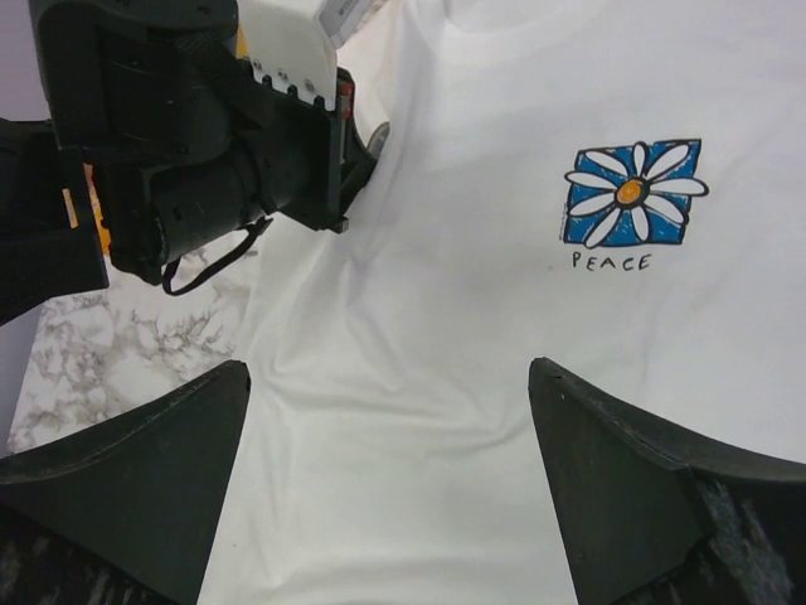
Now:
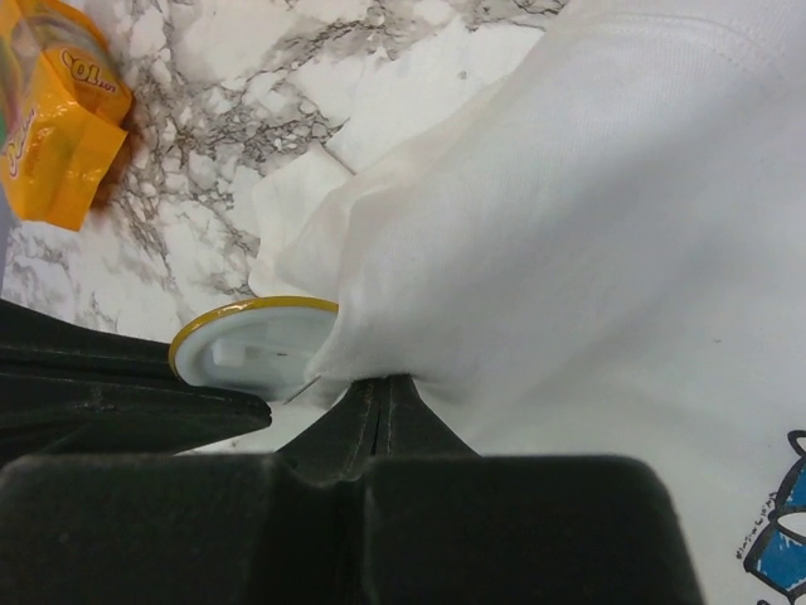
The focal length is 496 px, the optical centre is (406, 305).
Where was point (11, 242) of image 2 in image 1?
[46, 311]
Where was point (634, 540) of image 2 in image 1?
on the gripper
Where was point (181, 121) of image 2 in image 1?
hidden
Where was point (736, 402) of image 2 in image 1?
[541, 173]
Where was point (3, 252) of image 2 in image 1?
[35, 324]
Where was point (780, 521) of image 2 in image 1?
[571, 212]
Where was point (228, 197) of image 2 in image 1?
hidden
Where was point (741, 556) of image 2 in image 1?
[561, 238]
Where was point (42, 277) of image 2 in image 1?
[78, 323]
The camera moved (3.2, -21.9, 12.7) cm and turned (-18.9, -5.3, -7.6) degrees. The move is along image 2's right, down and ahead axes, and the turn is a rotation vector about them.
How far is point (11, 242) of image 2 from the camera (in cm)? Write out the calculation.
Same point in image 1: (46, 311)
Lens distortion: small
Without the rotation = (46, 311) rotated by (18.9, 5.3, 7.6) degrees = (104, 101)
Disparity in y = 101 - 242 = -141 px
Pixels from centre = 101 - 305 = -204 px
Depth = (focal length × move down - pixels from centre × move ahead) / disparity = (496 × (-21.9) - (-204) × 12.7) / (-141) = (-10862.4 - (-2590.8)) / (-141) = -8271.6 / (-141) = 58.7 cm
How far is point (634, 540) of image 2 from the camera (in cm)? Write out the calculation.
Same point in image 1: it moves with the camera, so can't triangulate
Depth by eye ≈ 3.0 cm
